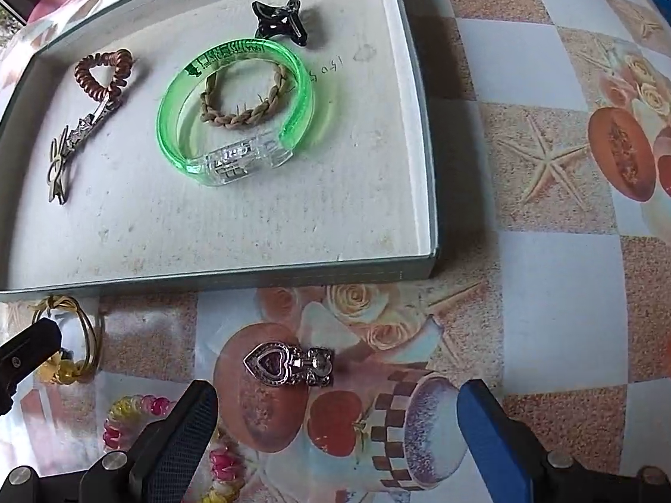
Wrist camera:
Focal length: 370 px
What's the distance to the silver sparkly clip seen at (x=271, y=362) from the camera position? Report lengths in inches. 5.4
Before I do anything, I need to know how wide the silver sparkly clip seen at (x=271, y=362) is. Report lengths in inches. 0.6
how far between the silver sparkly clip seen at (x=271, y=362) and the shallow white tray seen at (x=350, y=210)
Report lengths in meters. 0.068
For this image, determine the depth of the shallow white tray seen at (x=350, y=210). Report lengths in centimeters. 14.4
